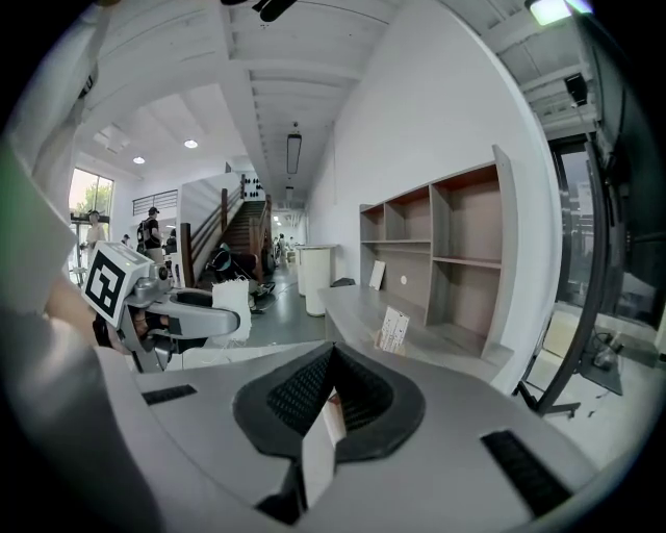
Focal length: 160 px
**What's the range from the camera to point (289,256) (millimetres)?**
5636

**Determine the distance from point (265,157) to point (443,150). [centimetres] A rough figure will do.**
327

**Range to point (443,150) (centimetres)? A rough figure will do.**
52

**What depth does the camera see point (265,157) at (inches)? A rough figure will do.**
104

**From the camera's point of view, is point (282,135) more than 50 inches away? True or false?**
True

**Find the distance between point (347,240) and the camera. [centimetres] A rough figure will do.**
174

